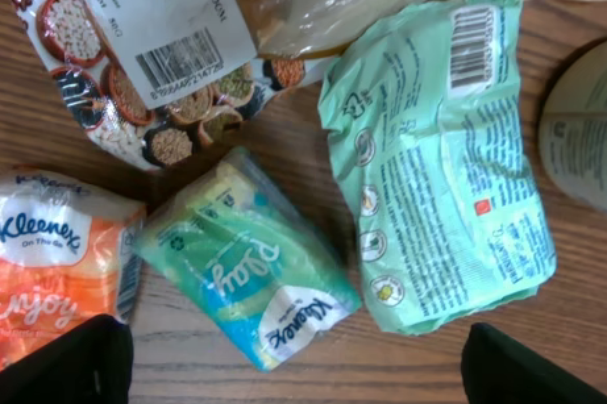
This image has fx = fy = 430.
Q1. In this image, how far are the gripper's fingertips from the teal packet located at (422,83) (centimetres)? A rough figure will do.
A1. 9

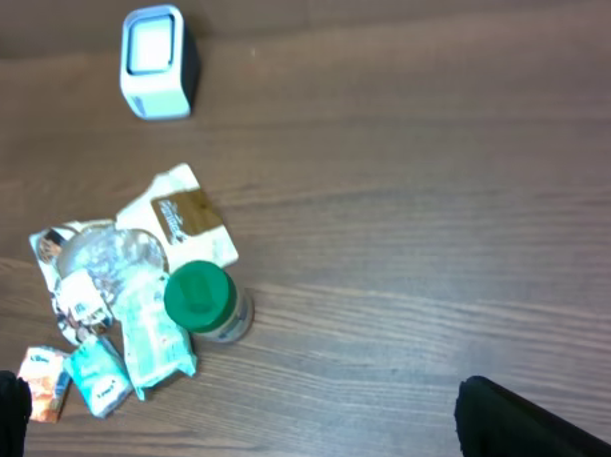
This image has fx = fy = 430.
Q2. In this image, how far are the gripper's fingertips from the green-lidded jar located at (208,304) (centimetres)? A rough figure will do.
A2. 30

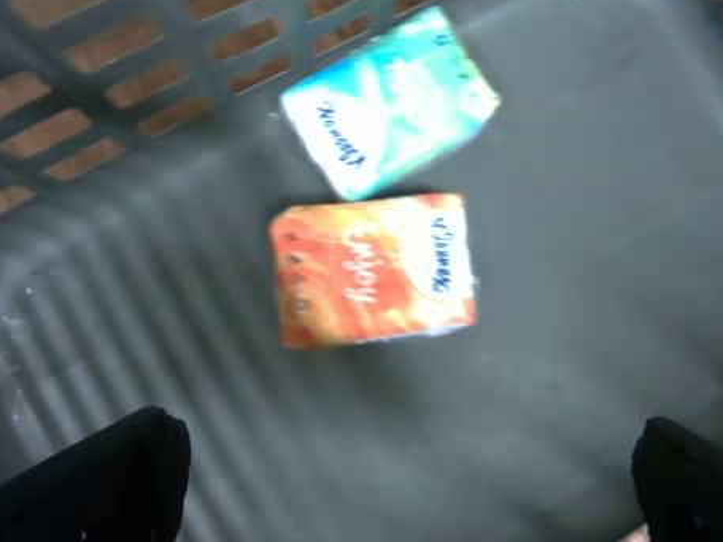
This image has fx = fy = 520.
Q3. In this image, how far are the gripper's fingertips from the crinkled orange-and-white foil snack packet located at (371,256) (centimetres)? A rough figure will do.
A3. 11

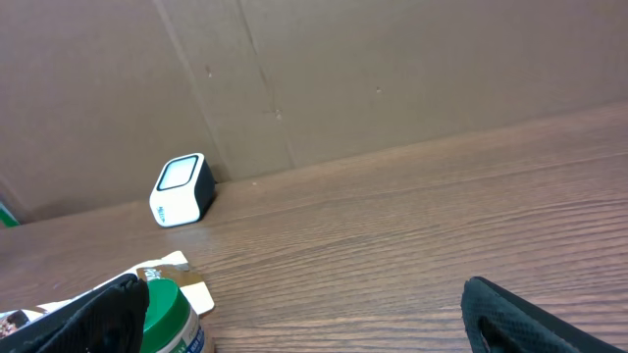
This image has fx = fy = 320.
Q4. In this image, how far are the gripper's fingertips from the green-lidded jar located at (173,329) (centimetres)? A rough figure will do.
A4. 21

